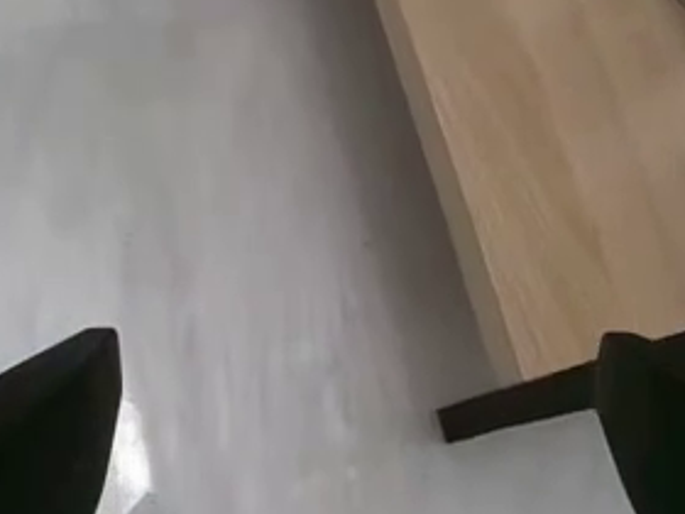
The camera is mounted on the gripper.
real distance pixel 128,8 to pixel 585,96: 16 cm
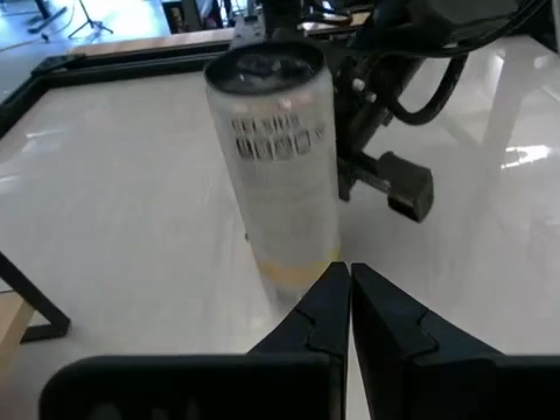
real distance pixel 285,48 to pixel 40,77: 59 cm
